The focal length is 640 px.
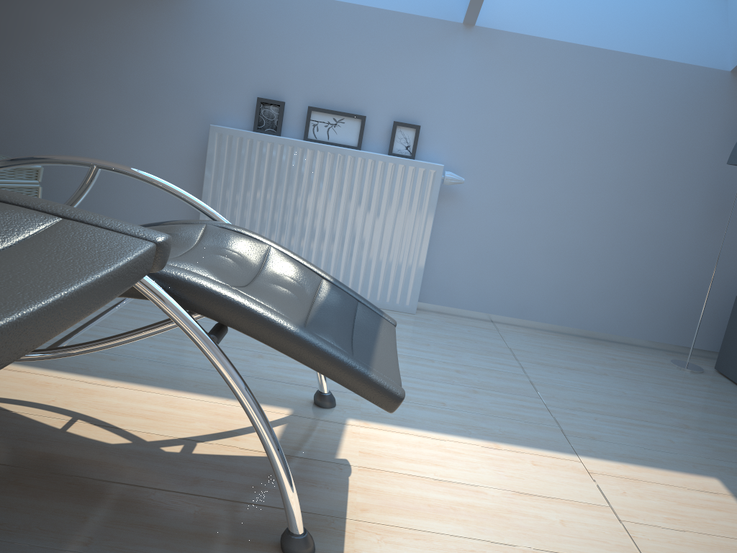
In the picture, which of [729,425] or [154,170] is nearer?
[729,425]

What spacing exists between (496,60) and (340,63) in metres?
0.79

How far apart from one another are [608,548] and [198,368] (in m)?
1.39

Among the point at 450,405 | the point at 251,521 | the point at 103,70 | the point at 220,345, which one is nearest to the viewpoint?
the point at 251,521

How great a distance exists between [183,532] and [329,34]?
258cm

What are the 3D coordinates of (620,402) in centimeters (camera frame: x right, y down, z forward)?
(103, 51, 261)

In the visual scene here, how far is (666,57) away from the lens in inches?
128

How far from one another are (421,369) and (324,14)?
1.86 m

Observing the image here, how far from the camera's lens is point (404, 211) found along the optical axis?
130 inches

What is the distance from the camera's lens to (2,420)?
5.47ft

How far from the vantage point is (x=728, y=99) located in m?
3.28

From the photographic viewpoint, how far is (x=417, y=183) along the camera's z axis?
3261 millimetres

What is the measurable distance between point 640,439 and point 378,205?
5.46 ft

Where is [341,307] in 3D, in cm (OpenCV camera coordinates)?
(-7, 8, 176)

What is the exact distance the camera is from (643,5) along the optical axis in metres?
3.34

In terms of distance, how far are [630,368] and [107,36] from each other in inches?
122

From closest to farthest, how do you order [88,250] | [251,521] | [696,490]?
[88,250], [251,521], [696,490]

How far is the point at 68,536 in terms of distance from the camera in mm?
1281

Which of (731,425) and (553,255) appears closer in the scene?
(731,425)

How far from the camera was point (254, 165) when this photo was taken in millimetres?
3250

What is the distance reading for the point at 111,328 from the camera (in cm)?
245

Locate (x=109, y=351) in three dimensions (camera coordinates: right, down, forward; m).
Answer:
(-0.90, 0.26, 2.23)

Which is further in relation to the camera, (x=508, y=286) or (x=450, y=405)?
(x=508, y=286)
